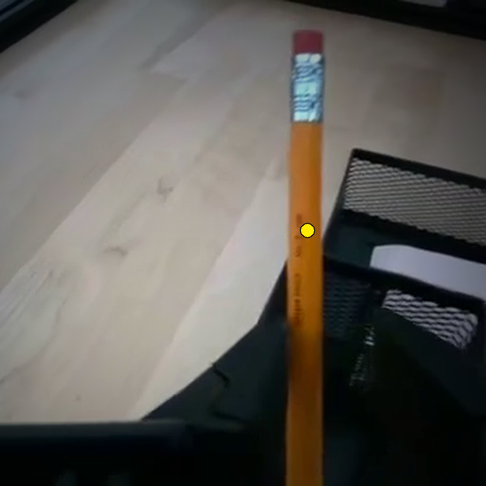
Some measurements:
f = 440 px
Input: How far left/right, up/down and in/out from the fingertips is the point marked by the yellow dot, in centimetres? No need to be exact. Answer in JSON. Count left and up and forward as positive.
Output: {"left_cm": 1, "up_cm": 3, "forward_cm": 0}
